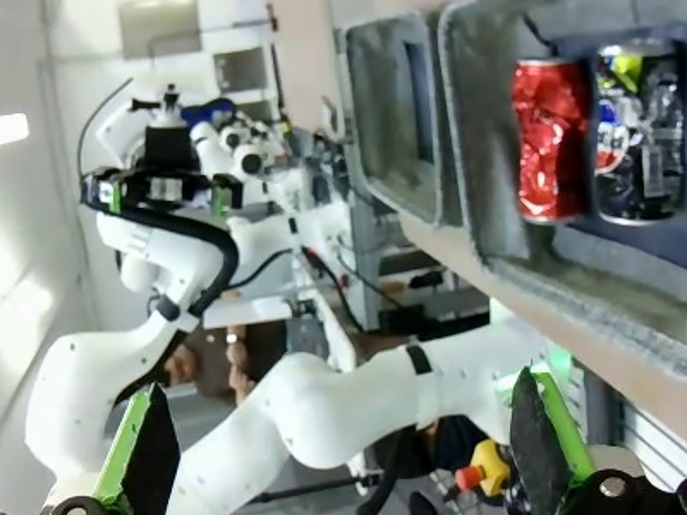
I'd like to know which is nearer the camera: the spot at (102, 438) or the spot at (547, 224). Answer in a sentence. The spot at (547, 224) is nearer.
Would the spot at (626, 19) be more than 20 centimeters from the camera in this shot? Yep.
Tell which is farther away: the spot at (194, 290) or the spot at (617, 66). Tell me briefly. The spot at (194, 290), I'd say.
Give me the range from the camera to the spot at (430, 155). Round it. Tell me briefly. 80 centimeters, roughly.
